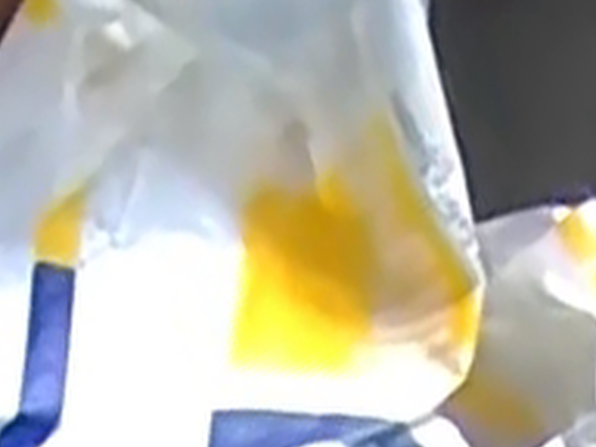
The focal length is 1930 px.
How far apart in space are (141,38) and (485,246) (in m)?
0.189

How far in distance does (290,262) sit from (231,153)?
0.298 ft

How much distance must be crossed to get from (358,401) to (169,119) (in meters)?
0.181

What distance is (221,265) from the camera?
0.913 metres

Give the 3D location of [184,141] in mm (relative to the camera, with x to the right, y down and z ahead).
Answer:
(-58, -42, 993)

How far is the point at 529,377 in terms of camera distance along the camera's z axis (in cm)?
88.6

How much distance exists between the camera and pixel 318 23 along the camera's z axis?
3.101ft

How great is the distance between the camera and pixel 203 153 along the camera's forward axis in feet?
3.315

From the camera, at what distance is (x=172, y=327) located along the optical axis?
0.885 meters

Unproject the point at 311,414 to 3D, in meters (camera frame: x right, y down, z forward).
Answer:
(0.006, 0.084, 0.850)

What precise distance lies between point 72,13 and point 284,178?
0.168 meters

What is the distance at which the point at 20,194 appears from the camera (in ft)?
2.911

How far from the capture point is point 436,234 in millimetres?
910

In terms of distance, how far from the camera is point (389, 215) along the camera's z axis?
93.5 centimetres

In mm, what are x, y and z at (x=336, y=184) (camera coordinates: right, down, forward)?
(19, -19, 959)

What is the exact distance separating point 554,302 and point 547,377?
36 millimetres

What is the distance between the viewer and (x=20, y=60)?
863mm
